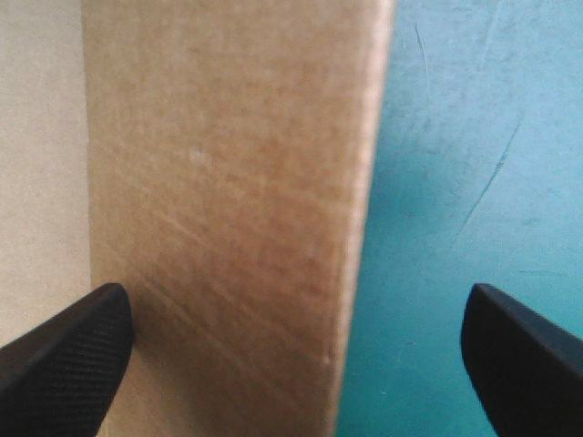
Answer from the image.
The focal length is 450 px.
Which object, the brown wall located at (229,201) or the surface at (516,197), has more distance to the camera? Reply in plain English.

Of the brown wall located at (229,201) and the surface at (516,197), the camera is farther from the surface at (516,197).

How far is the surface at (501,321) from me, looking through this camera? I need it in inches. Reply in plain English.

Along the camera's viewing axis, the surface at (501,321) is 4.0in out.

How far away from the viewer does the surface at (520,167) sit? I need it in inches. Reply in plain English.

Measured from the camera, the surface at (520,167) is 6.6in away.

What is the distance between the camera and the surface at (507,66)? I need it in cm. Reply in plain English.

From where the picture was taken, the surface at (507,66) is about 15.9cm away.

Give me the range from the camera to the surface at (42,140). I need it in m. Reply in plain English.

The surface at (42,140) appears at a camera distance of 0.182m.

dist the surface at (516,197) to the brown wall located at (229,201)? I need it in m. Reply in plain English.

Taking depth into account, the surface at (516,197) and the brown wall located at (229,201) are 0.125m apart.

